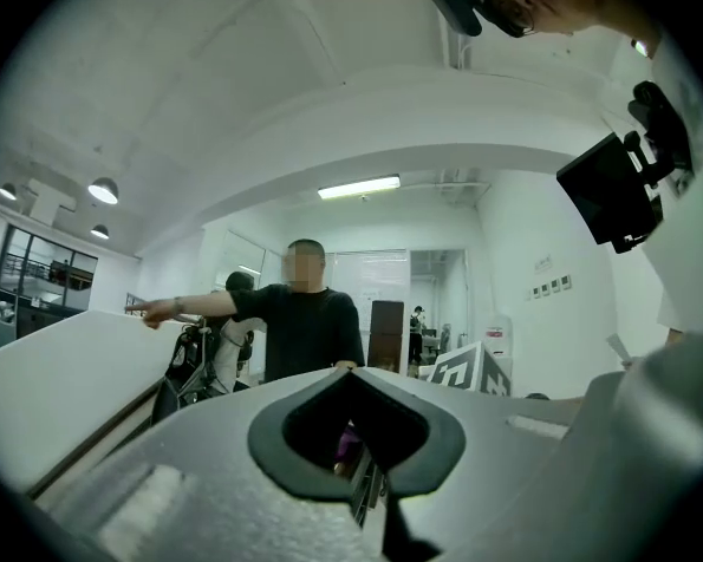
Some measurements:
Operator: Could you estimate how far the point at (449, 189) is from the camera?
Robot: 8.0 feet.
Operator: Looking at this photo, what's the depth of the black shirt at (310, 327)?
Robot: 2.3 feet.
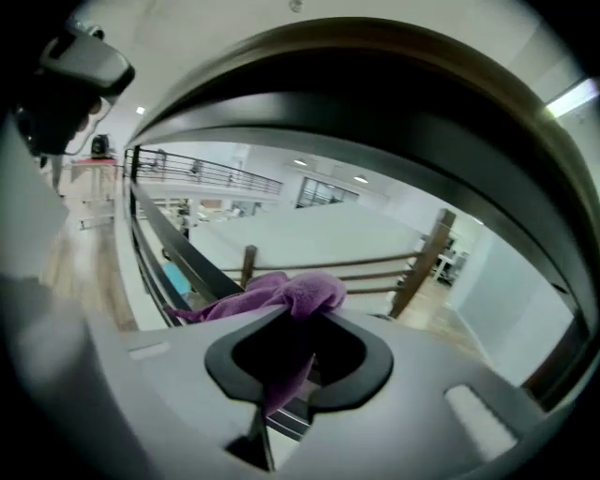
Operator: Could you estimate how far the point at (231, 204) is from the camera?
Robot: 30.8 feet.
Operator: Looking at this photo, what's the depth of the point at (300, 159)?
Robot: 19.5 feet.
